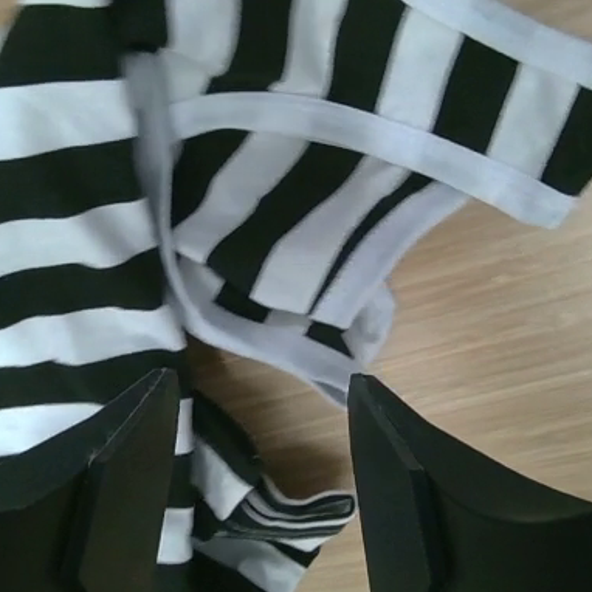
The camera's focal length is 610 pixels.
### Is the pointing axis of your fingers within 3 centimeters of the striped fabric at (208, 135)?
Yes.

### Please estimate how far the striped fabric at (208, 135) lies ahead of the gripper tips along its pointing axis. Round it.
4 inches.

